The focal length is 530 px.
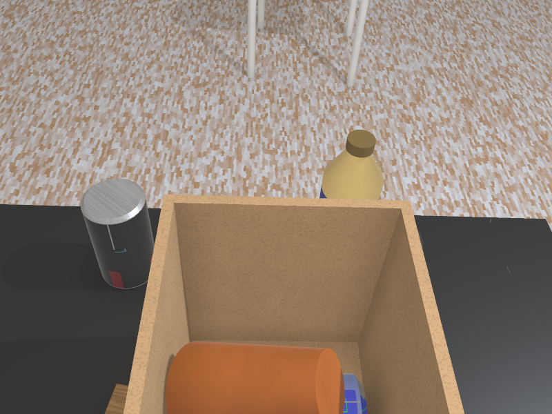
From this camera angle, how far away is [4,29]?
7.167 feet

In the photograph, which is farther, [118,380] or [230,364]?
[118,380]

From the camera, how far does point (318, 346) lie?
0.581 metres

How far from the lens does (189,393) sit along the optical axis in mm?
384

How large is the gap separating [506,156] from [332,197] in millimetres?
1408

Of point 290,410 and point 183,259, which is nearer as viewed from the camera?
point 290,410

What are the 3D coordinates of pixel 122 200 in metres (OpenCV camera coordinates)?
(-0.160, -0.007, 0.553)

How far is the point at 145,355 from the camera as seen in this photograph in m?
0.331

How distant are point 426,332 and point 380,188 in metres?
0.245

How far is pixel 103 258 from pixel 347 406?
303 millimetres

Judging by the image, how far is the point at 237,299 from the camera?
52.3cm

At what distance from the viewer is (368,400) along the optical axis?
0.526 m

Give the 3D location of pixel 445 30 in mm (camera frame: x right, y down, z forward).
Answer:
(753, -787, 2365)

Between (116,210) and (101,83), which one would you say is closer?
(116,210)

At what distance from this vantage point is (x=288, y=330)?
0.568 meters

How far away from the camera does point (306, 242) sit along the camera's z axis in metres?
0.459

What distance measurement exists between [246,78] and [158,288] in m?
1.751
